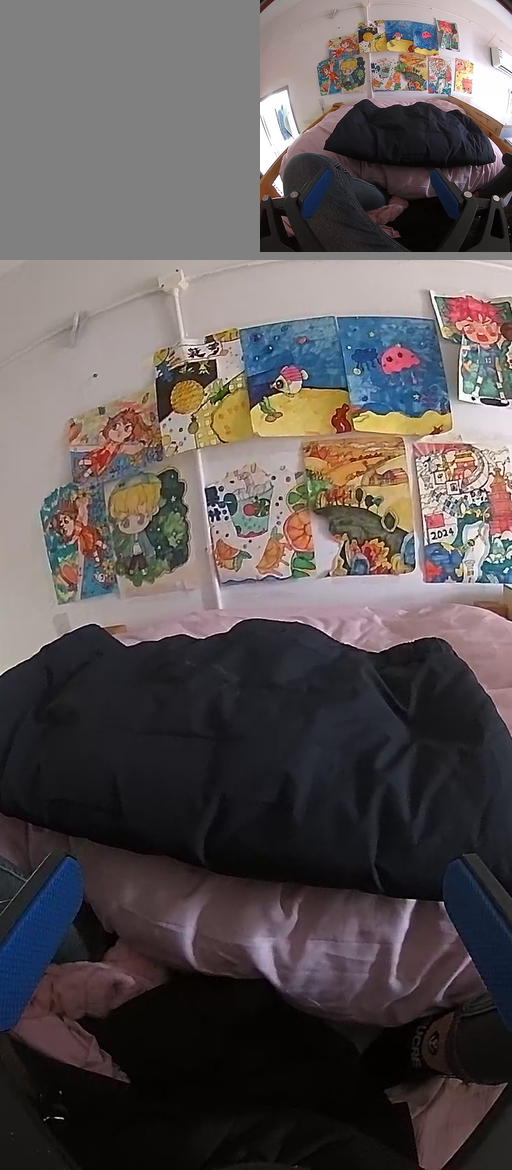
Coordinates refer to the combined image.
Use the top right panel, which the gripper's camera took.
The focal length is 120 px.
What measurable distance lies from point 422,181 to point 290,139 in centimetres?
178.4

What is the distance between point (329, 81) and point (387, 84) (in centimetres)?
57.1

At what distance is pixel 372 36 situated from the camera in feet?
2.838

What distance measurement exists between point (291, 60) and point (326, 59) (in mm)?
486

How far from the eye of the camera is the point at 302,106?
3.733 feet

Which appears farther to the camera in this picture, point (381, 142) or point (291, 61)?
point (291, 61)

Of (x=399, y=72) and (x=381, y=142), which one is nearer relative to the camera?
(x=381, y=142)

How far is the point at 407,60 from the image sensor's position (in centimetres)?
98.6

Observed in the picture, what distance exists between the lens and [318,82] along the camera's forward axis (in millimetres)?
1044

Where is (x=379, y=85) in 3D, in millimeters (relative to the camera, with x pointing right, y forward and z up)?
(-56, 1086, 378)

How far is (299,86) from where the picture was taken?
1.035 meters

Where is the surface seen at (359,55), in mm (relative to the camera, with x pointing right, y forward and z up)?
(-237, 956, 652)

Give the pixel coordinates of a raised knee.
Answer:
[303, 168]

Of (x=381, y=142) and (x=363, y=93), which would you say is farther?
(x=363, y=93)

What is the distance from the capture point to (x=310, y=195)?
6.8 cm

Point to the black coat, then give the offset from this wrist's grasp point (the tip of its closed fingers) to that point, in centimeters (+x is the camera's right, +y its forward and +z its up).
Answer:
(407,135), offset (6.4, 19.3, 1.9)

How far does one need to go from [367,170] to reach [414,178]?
13.8cm

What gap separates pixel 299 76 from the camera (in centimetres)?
98.5

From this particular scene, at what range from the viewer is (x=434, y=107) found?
45.6cm
